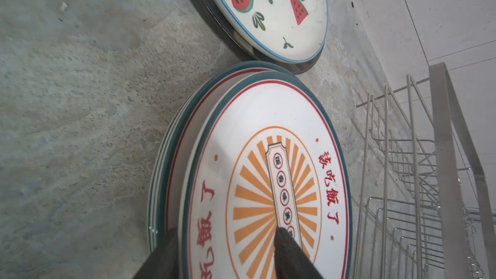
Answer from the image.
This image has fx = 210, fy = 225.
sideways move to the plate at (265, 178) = right 1.1 inches
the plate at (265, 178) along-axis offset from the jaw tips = 2.2 inches
